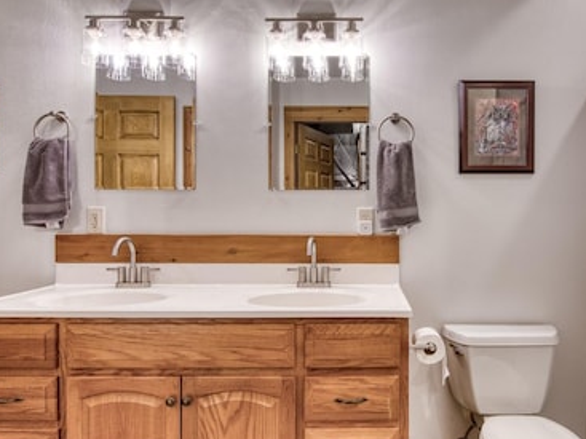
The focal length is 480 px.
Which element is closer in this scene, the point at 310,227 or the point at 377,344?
the point at 377,344

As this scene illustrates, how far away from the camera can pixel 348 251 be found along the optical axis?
212 cm

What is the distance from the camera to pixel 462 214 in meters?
2.09

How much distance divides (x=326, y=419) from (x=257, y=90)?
1.42 meters

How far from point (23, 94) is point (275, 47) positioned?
1.15m

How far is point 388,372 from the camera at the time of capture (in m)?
1.55

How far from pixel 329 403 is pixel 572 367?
1228mm

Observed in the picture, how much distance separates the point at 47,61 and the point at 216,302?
142cm

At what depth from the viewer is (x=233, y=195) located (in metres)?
2.23

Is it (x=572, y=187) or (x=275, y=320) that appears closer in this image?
(x=275, y=320)

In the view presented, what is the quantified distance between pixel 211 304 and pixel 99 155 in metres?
1.00

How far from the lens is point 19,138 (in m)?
2.37

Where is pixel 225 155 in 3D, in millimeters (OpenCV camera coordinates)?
(-285, -282, 2238)

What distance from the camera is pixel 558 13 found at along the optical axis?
2.04 m

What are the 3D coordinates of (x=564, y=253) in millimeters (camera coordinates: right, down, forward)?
(1227, 151, 2015)

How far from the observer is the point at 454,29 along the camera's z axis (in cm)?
211

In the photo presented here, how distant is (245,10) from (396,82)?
0.75 m

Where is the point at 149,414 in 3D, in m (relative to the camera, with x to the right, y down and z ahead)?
(-0.46, 0.65, 1.65)

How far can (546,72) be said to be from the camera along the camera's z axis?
80.5 inches

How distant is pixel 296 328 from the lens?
1.60 m
